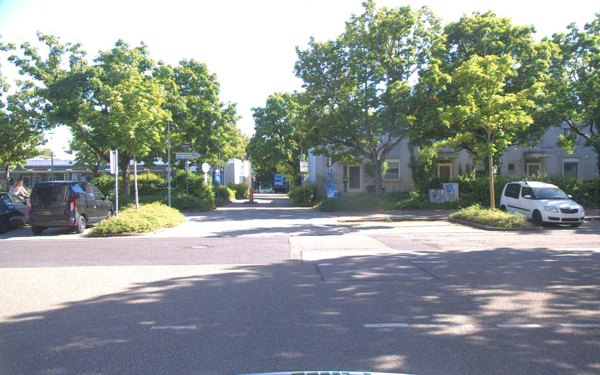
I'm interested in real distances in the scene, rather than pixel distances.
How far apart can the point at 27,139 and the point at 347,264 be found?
26.0 m

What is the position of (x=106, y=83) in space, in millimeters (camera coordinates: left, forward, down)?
(8912, 22652, -4321)

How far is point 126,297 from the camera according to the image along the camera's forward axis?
6.92 metres

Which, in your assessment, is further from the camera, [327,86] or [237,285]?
[327,86]

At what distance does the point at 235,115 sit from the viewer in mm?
45188

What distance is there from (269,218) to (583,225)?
12481 millimetres

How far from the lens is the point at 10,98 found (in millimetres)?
28329

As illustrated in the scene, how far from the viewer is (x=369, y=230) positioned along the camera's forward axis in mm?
17701

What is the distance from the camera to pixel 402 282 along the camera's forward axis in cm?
791

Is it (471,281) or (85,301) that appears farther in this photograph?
(471,281)

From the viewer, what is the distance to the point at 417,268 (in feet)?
29.7

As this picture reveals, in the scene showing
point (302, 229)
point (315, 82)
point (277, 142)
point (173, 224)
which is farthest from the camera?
point (277, 142)

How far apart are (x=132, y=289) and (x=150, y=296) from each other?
63 centimetres

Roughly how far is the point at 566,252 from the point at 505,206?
1085cm

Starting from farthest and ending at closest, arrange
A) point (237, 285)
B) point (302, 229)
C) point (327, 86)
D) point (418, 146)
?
point (418, 146)
point (327, 86)
point (302, 229)
point (237, 285)

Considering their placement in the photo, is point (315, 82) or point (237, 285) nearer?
point (237, 285)

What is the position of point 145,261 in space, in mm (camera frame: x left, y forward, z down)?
(3265, 10327, 1497)

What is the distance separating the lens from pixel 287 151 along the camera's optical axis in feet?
184

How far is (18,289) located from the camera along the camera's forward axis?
777 cm

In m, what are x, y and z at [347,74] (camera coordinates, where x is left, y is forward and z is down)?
(-2.42, 28.96, -5.99)

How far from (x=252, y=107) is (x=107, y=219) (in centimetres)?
4478

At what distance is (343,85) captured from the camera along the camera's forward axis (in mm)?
30077

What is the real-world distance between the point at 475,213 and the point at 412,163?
1799cm
